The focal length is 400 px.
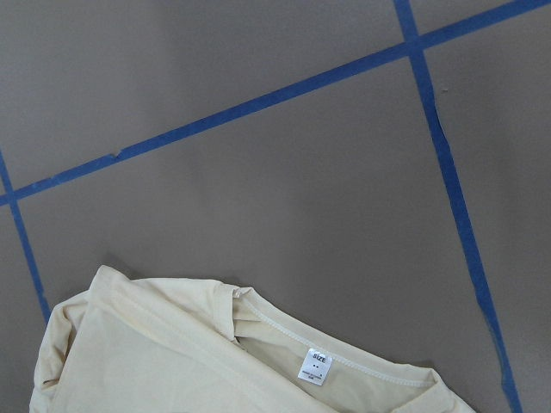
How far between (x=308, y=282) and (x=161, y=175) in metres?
0.15

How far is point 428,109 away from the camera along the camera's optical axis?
285mm

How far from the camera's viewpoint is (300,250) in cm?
32.0

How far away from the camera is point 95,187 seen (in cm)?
36.1

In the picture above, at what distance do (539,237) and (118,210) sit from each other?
33.5 centimetres

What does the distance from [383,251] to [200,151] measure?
169 millimetres

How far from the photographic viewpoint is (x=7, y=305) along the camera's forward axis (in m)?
0.40

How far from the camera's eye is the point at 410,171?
0.960ft

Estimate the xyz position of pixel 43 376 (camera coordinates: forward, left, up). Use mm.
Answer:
(389, 229, -168)

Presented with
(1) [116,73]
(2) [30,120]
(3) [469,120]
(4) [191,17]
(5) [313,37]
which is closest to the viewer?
(3) [469,120]

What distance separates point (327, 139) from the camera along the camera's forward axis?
0.31 m

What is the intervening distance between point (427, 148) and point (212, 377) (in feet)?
0.85

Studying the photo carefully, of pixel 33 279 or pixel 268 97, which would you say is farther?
pixel 33 279

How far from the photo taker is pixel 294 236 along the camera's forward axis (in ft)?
1.05

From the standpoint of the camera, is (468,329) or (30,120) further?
(30,120)

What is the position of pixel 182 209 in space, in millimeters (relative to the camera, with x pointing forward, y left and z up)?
(342, 81, -4)

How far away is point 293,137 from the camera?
1.025ft

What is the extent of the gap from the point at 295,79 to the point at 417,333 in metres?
0.21

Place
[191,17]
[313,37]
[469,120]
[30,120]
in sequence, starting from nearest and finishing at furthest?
[469,120]
[313,37]
[191,17]
[30,120]

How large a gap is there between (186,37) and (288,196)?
0.16 m

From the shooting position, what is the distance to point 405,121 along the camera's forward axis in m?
0.29

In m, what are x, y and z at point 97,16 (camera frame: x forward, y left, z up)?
(0.346, 0.156, 0.164)

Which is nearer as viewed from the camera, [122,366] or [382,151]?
[382,151]
